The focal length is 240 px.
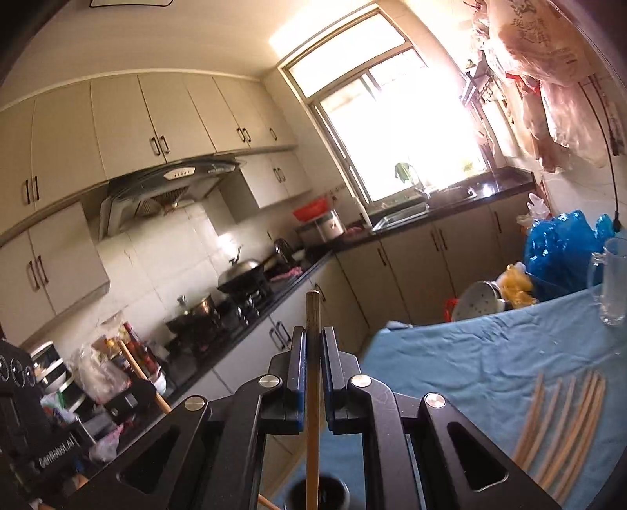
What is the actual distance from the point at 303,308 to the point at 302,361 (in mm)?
1260

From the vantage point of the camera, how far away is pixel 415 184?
155.8 centimetres

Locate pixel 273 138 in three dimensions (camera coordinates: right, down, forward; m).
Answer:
(-0.295, -1.095, 1.763)

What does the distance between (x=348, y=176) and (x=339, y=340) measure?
139.9 cm

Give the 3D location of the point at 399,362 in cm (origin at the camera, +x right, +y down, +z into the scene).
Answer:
(20.4, 20.6, 48.8)

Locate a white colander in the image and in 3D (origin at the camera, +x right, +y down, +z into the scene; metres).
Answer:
(476, 302), at (0.626, 0.118, 0.735)

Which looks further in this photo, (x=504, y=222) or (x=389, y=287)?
(x=389, y=287)

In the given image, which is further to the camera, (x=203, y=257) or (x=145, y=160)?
(x=203, y=257)

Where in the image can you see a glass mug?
(613, 283)

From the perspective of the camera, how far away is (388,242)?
145.9cm

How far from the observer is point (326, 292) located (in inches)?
59.98

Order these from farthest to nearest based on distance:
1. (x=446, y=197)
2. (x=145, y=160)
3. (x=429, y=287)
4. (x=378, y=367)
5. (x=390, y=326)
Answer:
(x=429, y=287)
(x=446, y=197)
(x=145, y=160)
(x=390, y=326)
(x=378, y=367)

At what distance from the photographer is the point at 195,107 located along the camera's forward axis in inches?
47.82

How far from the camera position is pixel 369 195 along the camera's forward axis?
203.9cm

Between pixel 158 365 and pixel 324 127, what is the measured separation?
217.5 centimetres

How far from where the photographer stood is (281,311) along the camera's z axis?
1.208m

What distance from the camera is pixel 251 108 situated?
1.643 meters

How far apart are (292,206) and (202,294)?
1247 millimetres

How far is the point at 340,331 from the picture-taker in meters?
1.560

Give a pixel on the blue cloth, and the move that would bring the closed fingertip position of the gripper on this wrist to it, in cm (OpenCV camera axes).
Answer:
(451, 361), offset (28.9, 14.8, 27.5)
